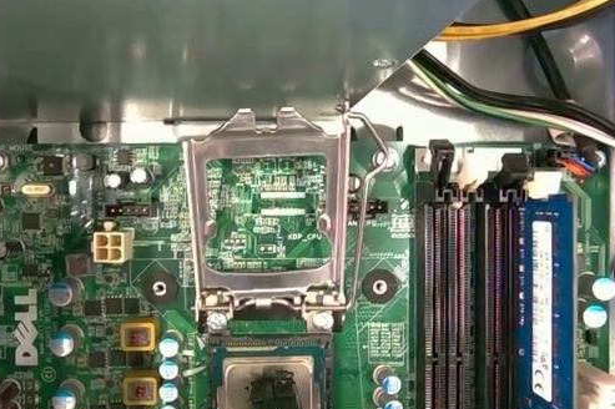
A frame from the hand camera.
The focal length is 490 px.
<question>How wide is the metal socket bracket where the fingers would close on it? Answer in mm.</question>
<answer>50</answer>
